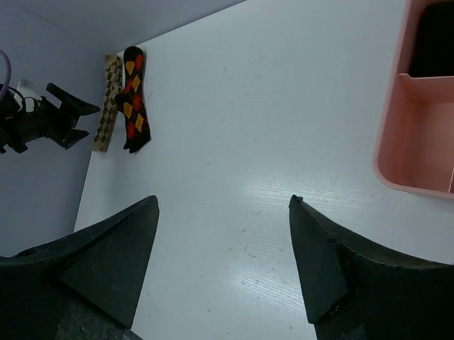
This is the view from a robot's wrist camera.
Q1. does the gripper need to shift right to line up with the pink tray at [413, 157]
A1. yep

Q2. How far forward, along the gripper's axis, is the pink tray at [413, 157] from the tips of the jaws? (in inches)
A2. 5.5 inches

